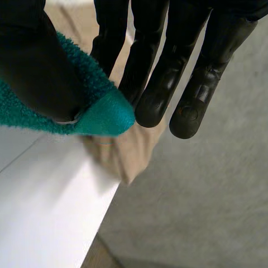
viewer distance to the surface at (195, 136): 71.7 cm.
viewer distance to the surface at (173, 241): 101.3 cm.
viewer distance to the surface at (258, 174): 72.6 cm.
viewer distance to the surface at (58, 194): 22.6 cm.
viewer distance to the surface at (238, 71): 59.0 cm.
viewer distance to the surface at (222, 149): 71.4 cm.
